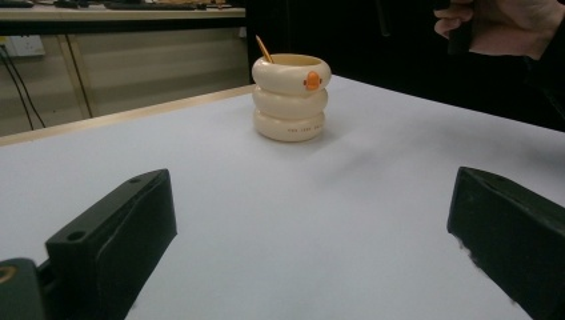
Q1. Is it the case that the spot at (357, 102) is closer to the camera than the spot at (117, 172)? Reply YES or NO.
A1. NO

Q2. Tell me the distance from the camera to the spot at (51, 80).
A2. 118.7 cm

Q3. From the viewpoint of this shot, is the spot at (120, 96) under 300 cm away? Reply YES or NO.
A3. YES

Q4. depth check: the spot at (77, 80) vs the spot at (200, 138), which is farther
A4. The spot at (77, 80)

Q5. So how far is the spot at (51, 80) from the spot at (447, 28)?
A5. 143.9 cm

